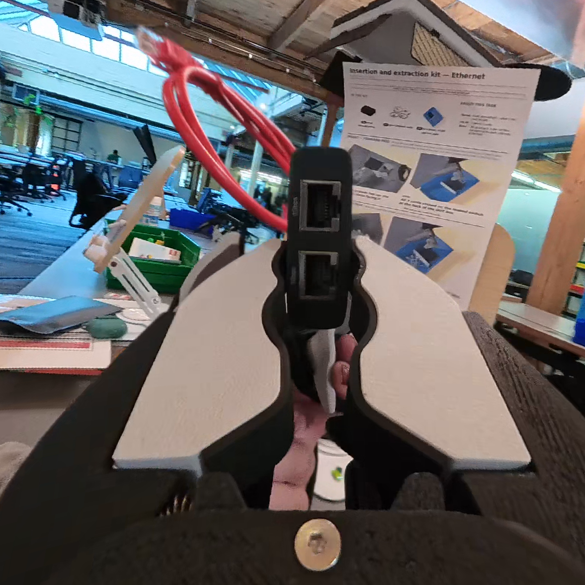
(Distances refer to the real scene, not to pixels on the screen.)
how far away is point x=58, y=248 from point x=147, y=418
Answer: Just about 5095 millimetres.
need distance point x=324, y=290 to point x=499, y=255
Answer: Somewhere around 464 millimetres.
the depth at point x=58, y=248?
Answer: Maybe 4495 millimetres.
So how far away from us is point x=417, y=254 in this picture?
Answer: Roughly 550 millimetres from the viewpoint.
